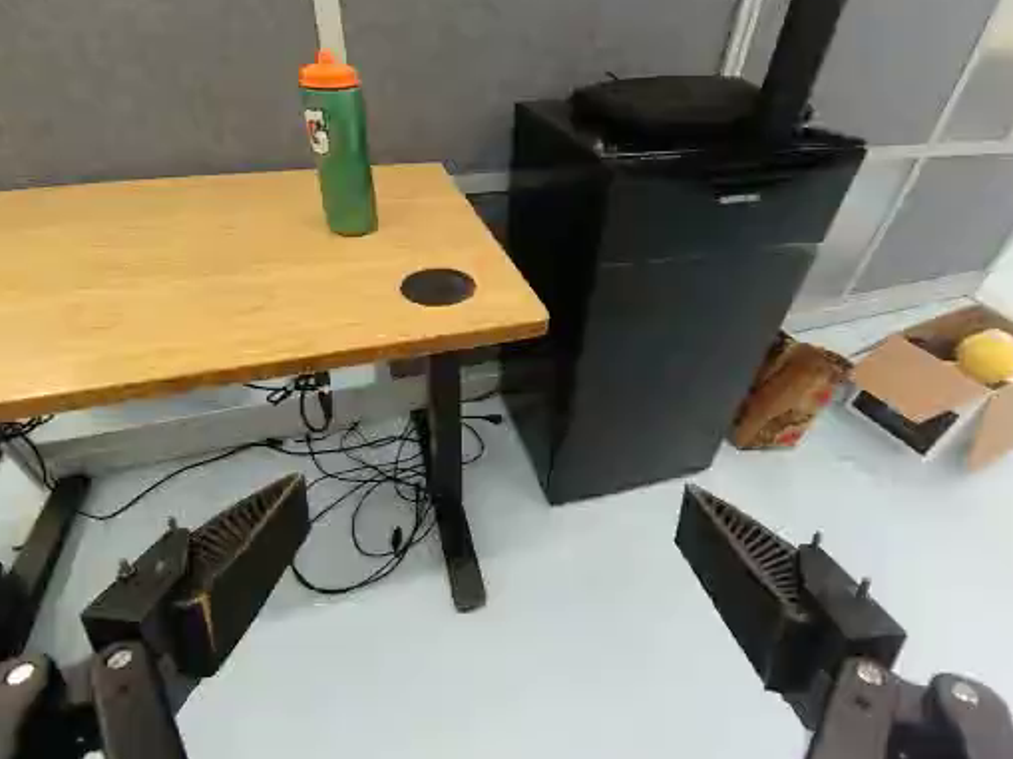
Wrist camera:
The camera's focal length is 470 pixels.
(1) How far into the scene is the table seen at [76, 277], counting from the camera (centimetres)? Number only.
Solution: 59.1
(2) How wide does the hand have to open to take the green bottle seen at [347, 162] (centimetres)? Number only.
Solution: 7.6
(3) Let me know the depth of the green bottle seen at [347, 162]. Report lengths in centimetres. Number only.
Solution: 64.3
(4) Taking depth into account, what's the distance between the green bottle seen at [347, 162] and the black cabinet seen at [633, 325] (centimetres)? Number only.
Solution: 54.4
